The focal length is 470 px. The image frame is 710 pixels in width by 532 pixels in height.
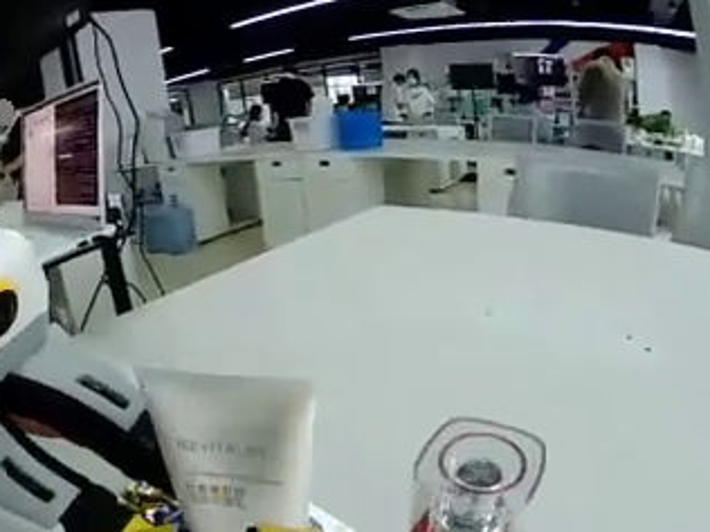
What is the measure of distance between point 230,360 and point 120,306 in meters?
0.439

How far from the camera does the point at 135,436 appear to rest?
0.582 feet

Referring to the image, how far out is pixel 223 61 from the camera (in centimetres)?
539.2

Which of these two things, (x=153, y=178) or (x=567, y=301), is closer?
(x=567, y=301)

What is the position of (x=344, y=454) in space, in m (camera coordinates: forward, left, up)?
(0.365, 0.003, -0.152)

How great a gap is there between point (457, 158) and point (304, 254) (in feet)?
5.934

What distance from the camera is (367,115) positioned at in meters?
2.965

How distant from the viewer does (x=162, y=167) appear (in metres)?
3.683

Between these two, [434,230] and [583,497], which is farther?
[434,230]

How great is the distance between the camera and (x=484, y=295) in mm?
671

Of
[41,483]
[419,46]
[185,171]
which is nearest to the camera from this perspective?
[41,483]

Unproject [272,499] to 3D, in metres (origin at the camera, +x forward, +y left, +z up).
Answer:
(0.144, 0.024, -0.078)

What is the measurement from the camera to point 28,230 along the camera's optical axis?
2.324 ft

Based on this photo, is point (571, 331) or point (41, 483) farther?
point (571, 331)

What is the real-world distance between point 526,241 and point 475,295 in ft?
1.068

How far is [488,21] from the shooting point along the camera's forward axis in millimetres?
5162

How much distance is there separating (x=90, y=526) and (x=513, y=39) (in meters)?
6.257

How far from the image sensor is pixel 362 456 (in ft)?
1.188

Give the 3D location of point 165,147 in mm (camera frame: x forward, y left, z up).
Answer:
(3800, 1591, 1072)

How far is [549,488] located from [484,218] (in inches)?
33.91

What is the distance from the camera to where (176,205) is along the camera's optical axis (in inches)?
143.59

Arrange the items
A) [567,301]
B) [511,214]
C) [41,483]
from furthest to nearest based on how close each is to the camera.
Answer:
1. [511,214]
2. [567,301]
3. [41,483]

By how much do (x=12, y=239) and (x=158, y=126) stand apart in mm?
4227
